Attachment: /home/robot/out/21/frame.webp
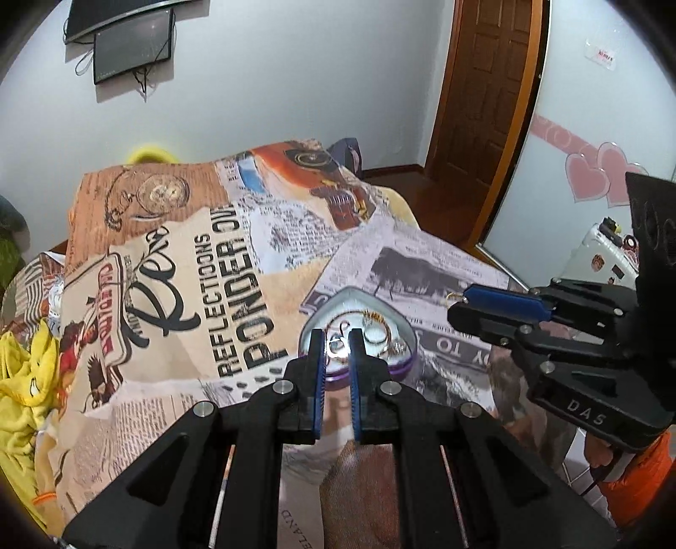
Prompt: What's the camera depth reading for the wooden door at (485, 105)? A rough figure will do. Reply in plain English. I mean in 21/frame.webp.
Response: Around 1.34 m.

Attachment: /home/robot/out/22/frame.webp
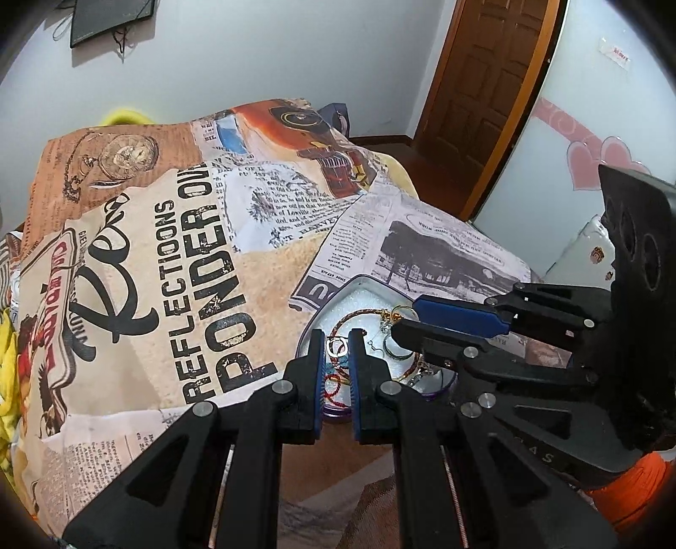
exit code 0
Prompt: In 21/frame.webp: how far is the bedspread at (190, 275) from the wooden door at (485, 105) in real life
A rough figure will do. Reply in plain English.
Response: Approximately 2.00 m.

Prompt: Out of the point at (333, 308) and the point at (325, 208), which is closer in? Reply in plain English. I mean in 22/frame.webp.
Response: the point at (333, 308)

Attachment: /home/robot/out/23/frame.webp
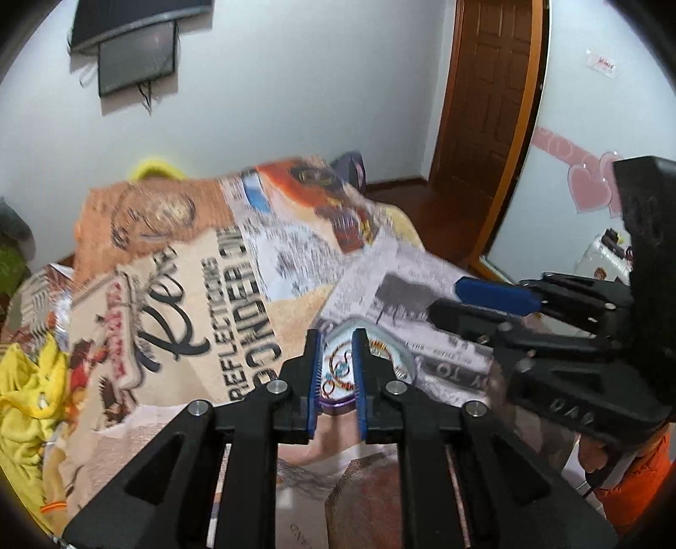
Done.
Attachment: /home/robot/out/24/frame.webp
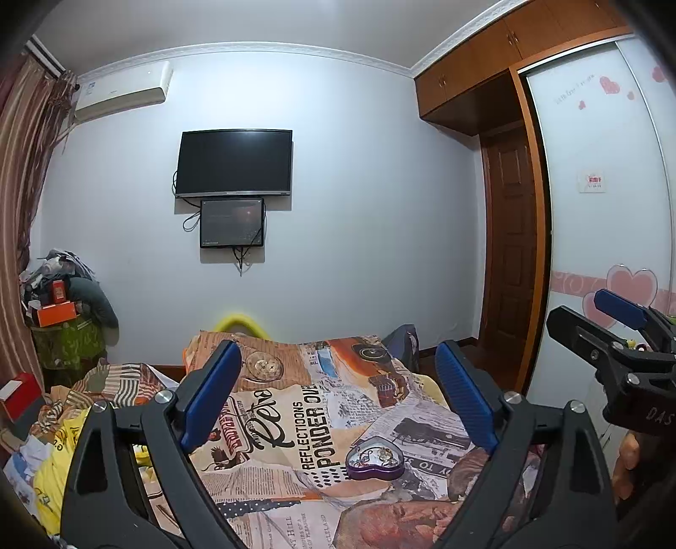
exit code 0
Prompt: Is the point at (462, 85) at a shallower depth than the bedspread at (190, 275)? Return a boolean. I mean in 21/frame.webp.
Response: false

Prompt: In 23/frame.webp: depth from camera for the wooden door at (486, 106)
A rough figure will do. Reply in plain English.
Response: The depth is 1.35 m.

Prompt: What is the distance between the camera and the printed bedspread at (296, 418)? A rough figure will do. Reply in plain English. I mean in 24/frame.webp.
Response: Looks like 0.52 m.

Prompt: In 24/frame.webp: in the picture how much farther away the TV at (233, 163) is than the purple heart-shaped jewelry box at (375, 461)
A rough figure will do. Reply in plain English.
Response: Around 1.02 m, I think.

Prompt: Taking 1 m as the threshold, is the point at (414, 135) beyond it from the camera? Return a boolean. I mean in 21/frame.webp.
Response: true

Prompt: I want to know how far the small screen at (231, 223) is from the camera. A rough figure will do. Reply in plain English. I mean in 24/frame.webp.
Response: Somewhere near 1.42 m.

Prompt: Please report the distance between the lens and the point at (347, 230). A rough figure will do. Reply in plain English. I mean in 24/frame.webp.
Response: Roughly 1.73 m.

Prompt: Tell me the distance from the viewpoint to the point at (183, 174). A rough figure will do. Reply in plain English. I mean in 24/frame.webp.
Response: Its depth is about 1.28 m.

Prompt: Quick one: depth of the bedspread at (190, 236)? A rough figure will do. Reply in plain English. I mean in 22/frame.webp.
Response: Looks like 0.22 m.

